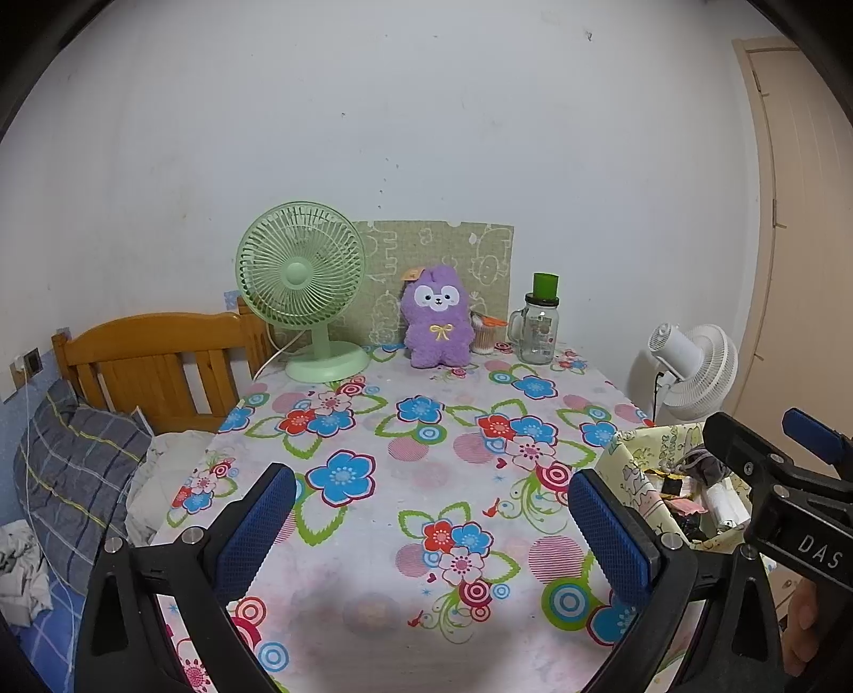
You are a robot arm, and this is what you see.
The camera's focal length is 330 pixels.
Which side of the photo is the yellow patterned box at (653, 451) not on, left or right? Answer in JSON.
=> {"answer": "left"}
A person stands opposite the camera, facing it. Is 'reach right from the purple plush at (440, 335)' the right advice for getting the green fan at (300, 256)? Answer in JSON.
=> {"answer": "yes"}
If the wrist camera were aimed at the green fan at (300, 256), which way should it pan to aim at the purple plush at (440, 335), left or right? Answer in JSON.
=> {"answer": "right"}
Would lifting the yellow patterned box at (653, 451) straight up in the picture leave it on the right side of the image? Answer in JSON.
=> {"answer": "yes"}
